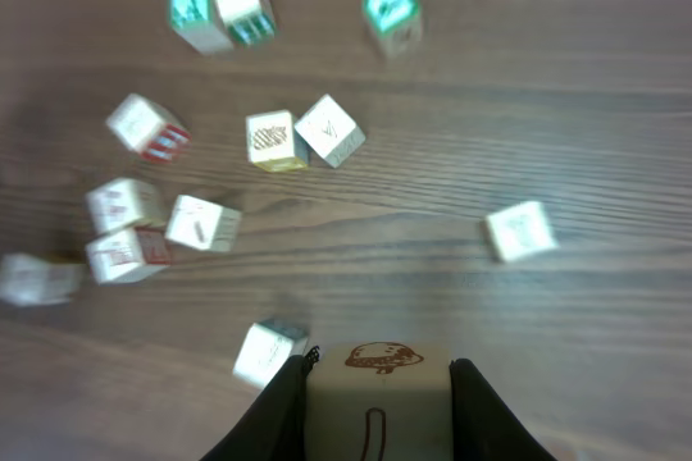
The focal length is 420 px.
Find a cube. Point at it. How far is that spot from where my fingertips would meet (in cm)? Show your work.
Where the fingertips would meet: pixel (392, 381), depth ≈ 9.5 cm
Cube: pixel (333, 135), depth ≈ 26.3 cm
Ahead = object depth - fingertip depth = 26.3 - 9.5 = 16.8 cm
Right of the fingertips ≈ -3.7 cm
Down from the fingertips ≈ -9.4 cm
Distance = √(ahead² + right² + down²) = √(16.8² + (-3.7)² + (-9.4)²) = 19.6 cm
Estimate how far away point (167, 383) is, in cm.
29.6
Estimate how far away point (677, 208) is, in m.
0.253
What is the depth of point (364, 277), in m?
0.281
